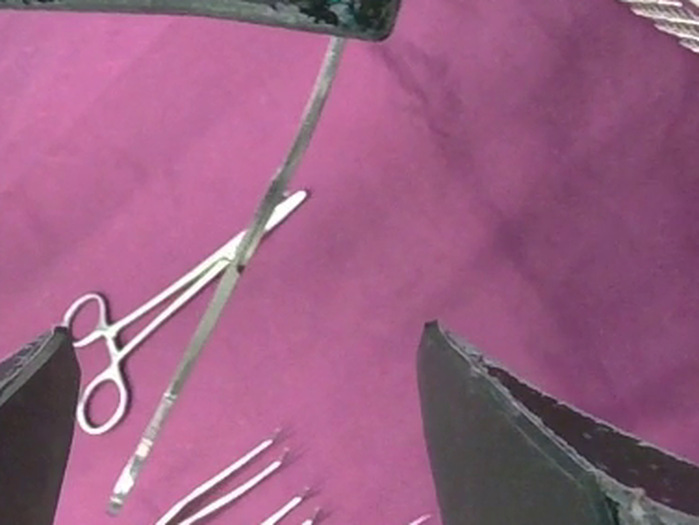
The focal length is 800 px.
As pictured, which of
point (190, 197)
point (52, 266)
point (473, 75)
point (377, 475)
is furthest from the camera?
point (52, 266)

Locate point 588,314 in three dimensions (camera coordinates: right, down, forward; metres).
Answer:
(0.069, 0.015, 0.244)

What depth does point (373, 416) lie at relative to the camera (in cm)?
27.0

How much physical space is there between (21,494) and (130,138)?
0.974ft

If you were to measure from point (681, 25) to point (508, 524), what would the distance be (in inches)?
6.79

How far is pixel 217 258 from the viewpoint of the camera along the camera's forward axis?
326 millimetres

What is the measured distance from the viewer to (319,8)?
0.369 ft

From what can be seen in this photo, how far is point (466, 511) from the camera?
0.12 m

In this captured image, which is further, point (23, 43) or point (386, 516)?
point (23, 43)

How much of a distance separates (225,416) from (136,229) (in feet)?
0.35

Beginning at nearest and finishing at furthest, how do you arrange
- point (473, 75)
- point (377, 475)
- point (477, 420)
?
point (477, 420) < point (377, 475) < point (473, 75)

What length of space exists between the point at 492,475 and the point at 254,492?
0.20m

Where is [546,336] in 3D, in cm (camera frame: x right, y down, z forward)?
(5.8, 2.2, 24.8)

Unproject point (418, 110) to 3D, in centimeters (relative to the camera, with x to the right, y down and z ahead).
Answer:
(2.4, -5.5, 29.7)

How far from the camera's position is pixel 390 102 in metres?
0.30

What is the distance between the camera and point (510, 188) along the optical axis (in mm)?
269

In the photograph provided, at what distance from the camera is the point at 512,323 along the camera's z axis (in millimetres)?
255

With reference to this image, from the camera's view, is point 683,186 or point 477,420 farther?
point 683,186

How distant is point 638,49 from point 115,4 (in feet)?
0.65

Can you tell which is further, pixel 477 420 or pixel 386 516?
pixel 386 516

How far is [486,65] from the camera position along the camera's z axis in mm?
287

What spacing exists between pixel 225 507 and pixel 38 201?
0.680 ft

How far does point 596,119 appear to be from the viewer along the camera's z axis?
0.26 meters
